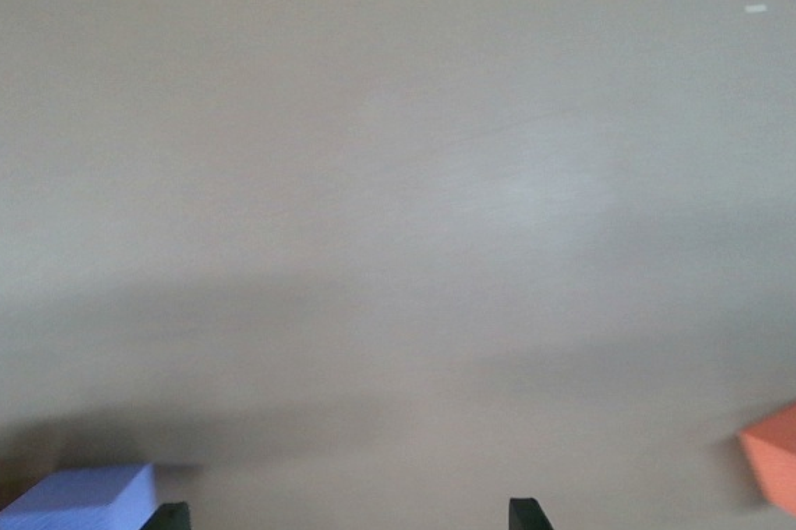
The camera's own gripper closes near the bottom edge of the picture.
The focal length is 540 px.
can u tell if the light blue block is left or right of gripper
Left.
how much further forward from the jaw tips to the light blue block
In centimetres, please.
11.1 centimeters.
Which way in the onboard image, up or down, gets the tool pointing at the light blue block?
Down.
